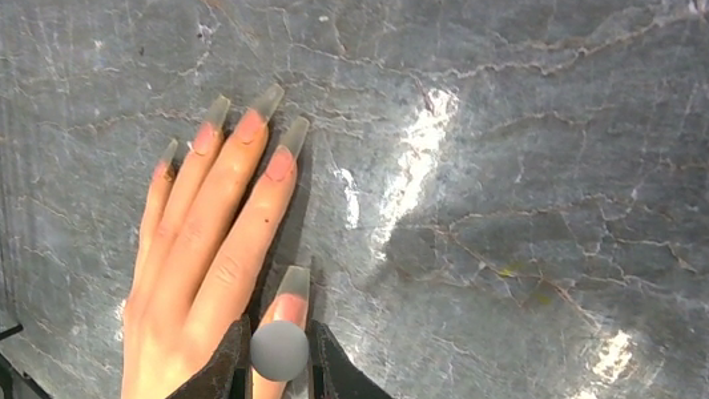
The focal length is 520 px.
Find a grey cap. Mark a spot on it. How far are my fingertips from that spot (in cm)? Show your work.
Where the fingertips would meet: at (283, 333), depth ≈ 14.9 cm
Grey cap: at (280, 342), depth ≈ 13.1 cm
Forward = object depth − fingertip depth = 13.1 − 14.9 = -1.8 cm
Right of the fingertips ≈ -0.1 cm
Down from the fingertips ≈ 0.0 cm
Straight-line distance = √(forward² + right² + down²) = √((-1.8)² + (-0.1)² + 0.0²) = 1.8 cm
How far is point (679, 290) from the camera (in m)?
0.129
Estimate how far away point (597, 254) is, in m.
0.138
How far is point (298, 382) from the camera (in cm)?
22.0
